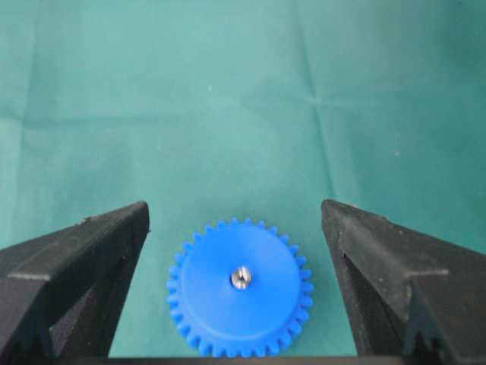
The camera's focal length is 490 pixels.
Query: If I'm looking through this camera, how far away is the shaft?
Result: 0.291 meters.
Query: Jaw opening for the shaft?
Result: 0.013 meters.
